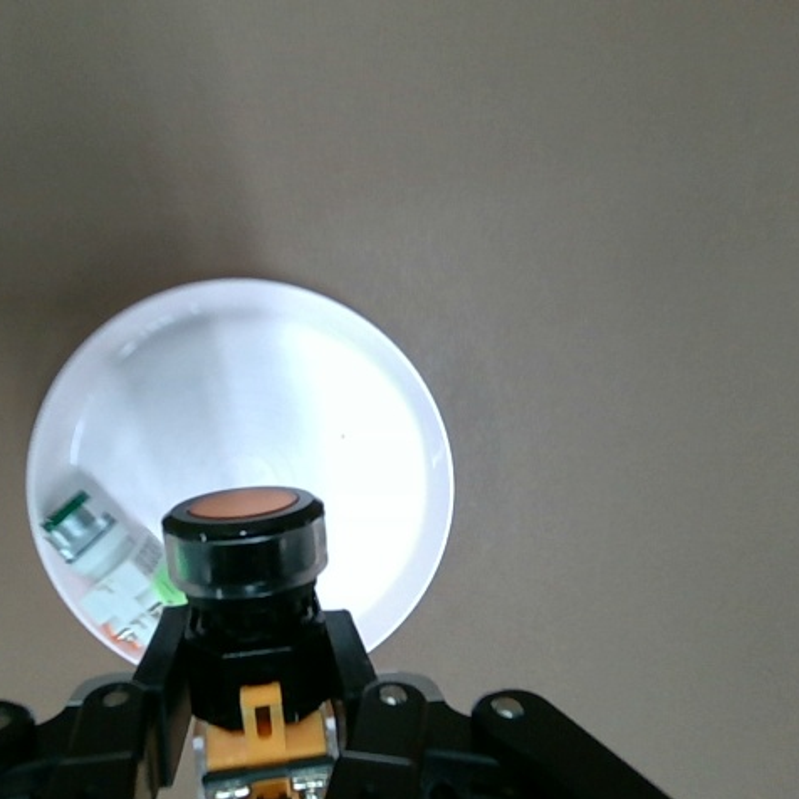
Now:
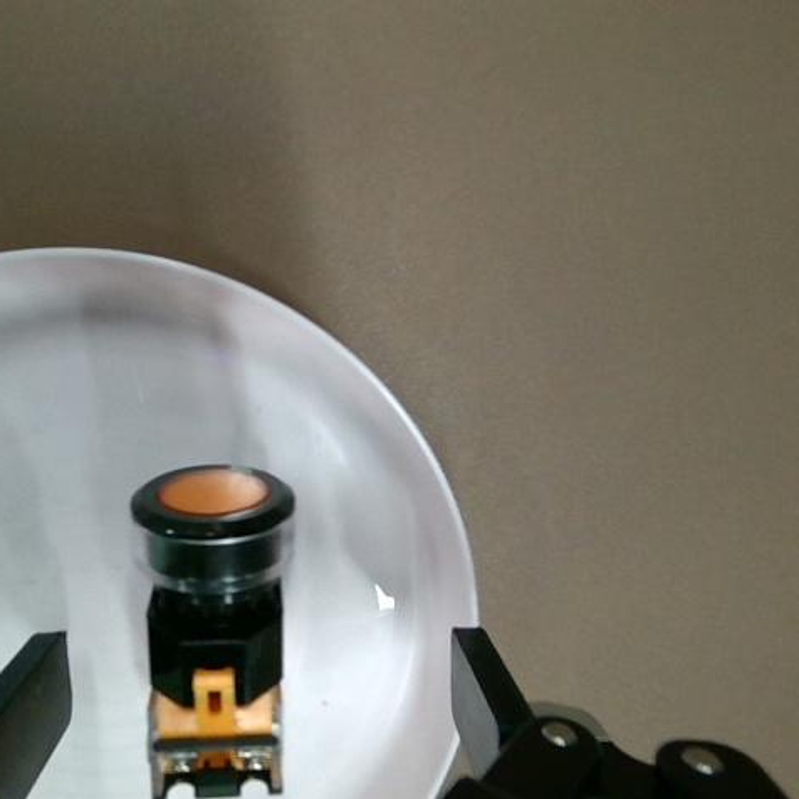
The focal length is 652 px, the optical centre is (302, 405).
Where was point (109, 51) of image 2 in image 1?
[227, 175]
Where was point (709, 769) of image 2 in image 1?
on the gripper
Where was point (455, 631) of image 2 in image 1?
on the gripper
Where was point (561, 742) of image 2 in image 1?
on the gripper
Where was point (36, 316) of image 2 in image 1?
[191, 323]
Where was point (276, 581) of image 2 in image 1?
moved
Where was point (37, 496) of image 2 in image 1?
[192, 423]
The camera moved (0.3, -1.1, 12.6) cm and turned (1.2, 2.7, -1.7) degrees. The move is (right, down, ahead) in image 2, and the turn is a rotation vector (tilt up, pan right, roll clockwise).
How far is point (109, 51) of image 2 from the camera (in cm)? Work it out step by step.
In image 1: (227, 175)
Lens distortion: small
Corrected for the turn = (227, 175) rotated by (-1.2, -2.7, 1.7) degrees = (203, 186)
Shift in y = 186 - 51 = 135 px
Pixels from centre = 186 - 405 = -219 px
Depth = (focal length * move down - pixels from centre * move ahead) / shift = (652 * (-1.1) - (-219) * 12.6) / 135 = (-717.2 - (-2759.4)) / 135 = 2042.2 / 135 = 15.1 cm
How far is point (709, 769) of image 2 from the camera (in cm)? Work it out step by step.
In image 1: it moves with the camera, so can't triangulate
Depth ≈ 9.2 cm
